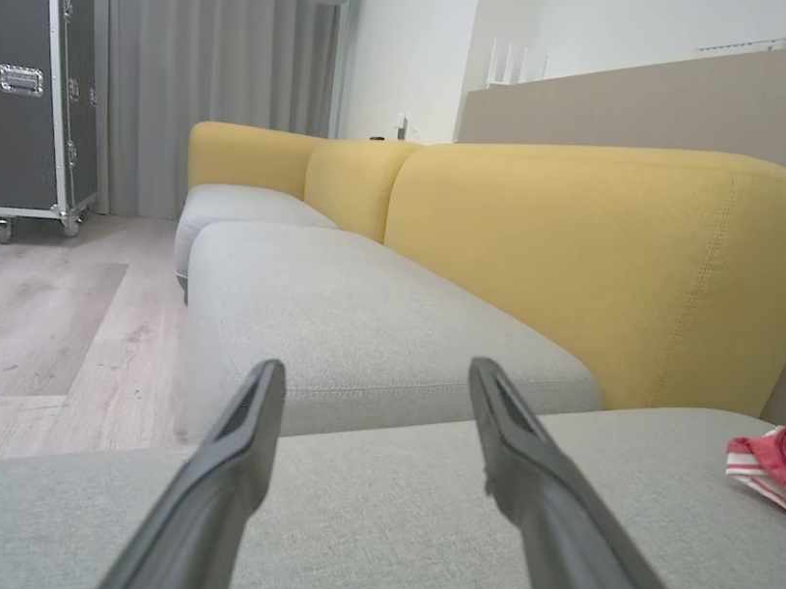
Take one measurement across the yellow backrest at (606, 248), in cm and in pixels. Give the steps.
Physical span ≈ 42.5 cm
Endpoints: (600, 388), (612, 147)
Span in the image = √((612 - 600)² + (388 - 147)²) = 241 px
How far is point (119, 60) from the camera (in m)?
2.85
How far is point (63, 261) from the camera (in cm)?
194.7
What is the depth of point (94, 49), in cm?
261.2
